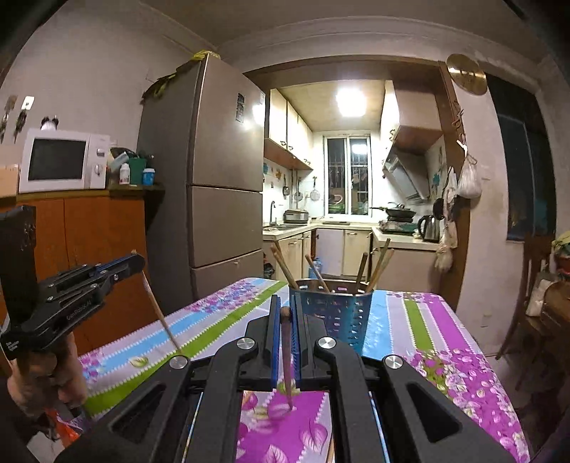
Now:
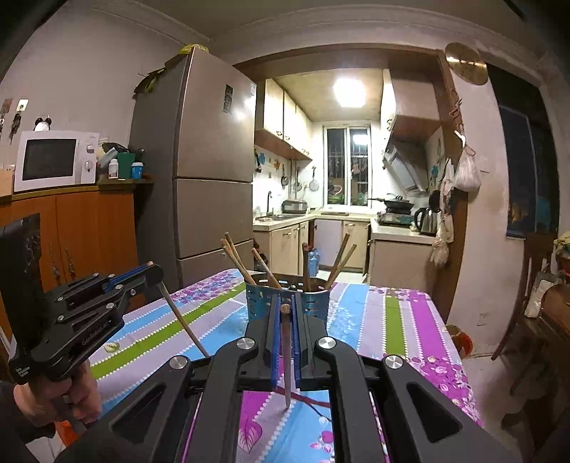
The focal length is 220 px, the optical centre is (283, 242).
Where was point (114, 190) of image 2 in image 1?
[125, 196]
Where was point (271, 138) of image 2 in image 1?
[275, 147]
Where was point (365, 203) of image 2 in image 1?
[366, 212]
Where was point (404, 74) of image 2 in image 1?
[407, 85]
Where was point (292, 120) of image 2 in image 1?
[294, 129]
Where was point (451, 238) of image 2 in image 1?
[455, 243]
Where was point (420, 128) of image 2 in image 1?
[422, 138]
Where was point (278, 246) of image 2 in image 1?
[284, 255]
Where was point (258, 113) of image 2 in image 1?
[265, 122]
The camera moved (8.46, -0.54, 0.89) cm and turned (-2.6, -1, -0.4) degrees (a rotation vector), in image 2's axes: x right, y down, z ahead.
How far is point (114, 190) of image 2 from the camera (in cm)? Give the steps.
Same point in image 1: (125, 196)
Lens distortion: too large to triangulate
Depth: about 74.0 cm
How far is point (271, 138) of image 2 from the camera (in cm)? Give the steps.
Same point in image 1: (275, 147)
Lens distortion: too large to triangulate
Depth: about 211.4 cm
